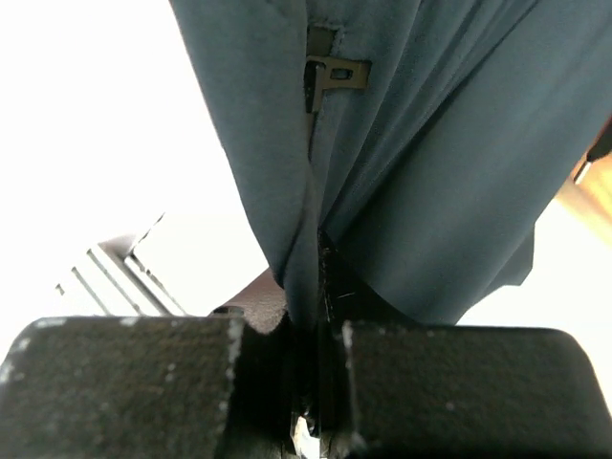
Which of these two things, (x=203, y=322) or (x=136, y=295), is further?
(x=136, y=295)

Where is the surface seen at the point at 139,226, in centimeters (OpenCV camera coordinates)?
(-22.6, 1.9, 51.1)

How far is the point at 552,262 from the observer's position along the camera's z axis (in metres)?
0.33

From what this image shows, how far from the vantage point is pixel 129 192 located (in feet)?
1.55

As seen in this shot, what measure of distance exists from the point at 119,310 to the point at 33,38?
11.51 inches

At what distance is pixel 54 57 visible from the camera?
1.116 ft

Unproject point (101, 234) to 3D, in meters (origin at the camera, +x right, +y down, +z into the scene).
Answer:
(-0.261, 0.029, 0.480)

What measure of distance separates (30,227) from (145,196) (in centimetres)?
13.1

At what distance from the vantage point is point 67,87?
1.184 feet

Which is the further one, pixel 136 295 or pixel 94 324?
pixel 136 295

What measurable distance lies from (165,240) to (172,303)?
9.1cm

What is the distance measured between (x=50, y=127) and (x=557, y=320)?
0.51 m

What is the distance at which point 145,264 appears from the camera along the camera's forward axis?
48.3cm

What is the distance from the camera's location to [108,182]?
0.45m

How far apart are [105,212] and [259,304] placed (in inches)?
17.86

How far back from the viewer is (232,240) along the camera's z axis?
0.46m

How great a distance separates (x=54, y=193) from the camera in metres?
0.41

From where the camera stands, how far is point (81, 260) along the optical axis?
47.6 centimetres

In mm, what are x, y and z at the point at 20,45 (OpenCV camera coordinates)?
(-243, -142, 324)

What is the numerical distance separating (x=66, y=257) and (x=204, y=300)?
18.6 cm

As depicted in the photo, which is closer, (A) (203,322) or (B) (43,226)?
(A) (203,322)
